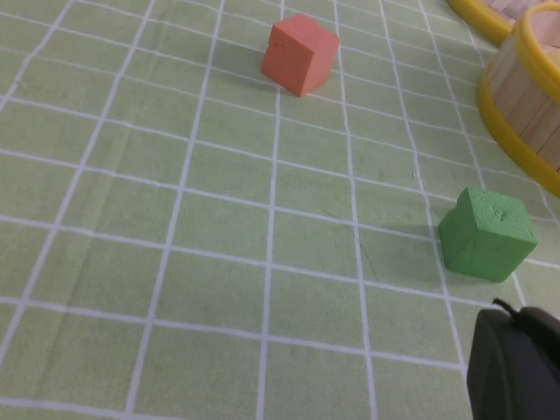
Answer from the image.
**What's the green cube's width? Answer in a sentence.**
The green cube is approximately 51 millimetres in width.

